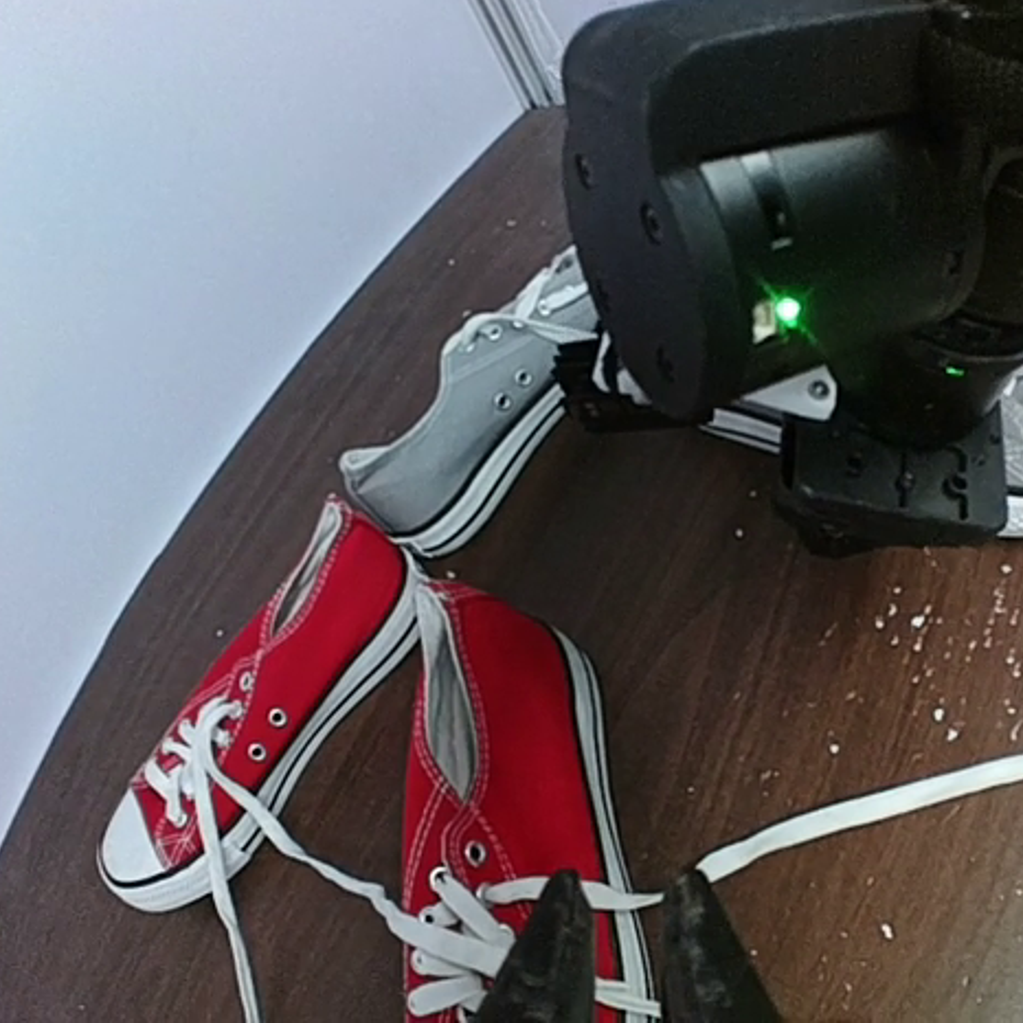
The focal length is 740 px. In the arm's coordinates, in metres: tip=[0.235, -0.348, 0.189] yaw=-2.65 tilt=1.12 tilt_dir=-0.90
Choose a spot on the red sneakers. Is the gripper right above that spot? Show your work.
Red sneakers: at (260, 718)
Going straight down, the gripper lands at: (798, 959)
Error right in the image: about -0.228 m
Error up in the image: about 0.099 m
Image right, in the arm's axes = (cos(yaw), sin(yaw)) = (cos(-2.65), sin(-2.65)) = (-0.882, -0.472)
Image up, in the arm's axes = (-sin(yaw), cos(yaw)) = (0.472, -0.882)
Move = error right * image right + error up * image up = -0.228 * (-0.882, -0.472) + 0.099 * (0.472, -0.882) = (0.248, 0.020) m
New position = tip + move = (0.235, -0.348) + (0.248, 0.020) = (0.483, -0.328) m
Distance to move = sqrt(0.248^2 + 0.020^2) = 0.249 m
Lined up (within 0.02 m)? 0.249 >= 0.02, so no
